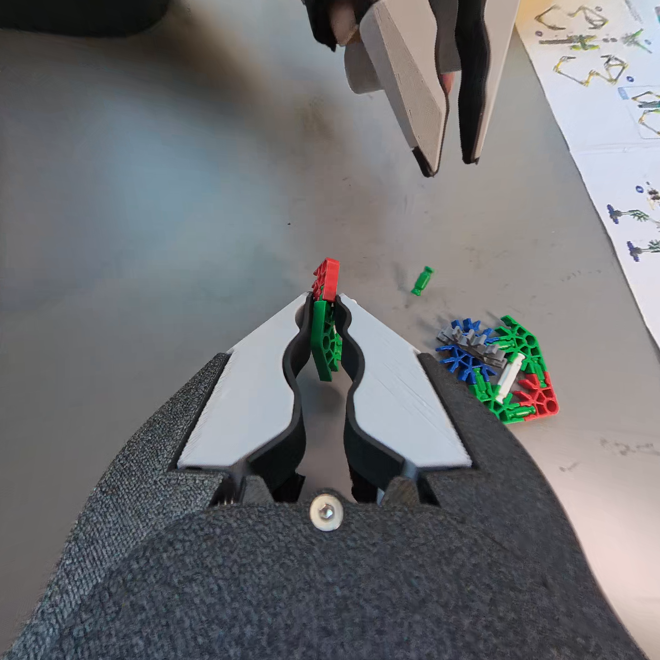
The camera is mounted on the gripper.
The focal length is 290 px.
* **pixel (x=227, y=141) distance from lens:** 194 mm
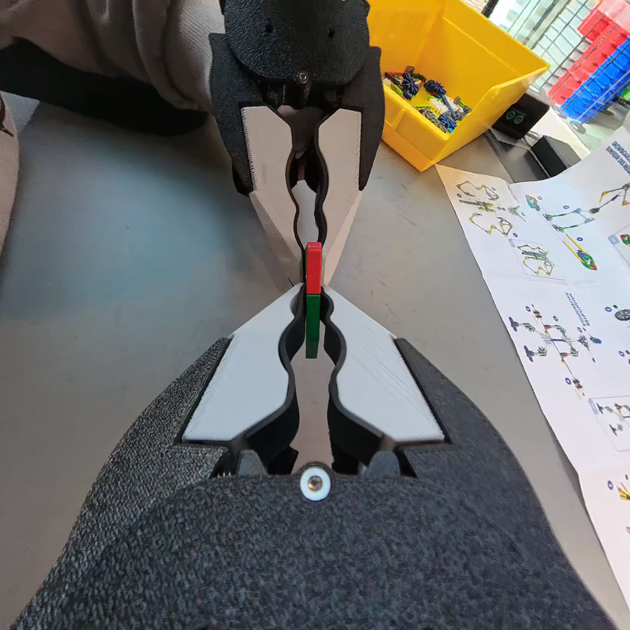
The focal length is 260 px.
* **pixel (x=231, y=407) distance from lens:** 71 mm
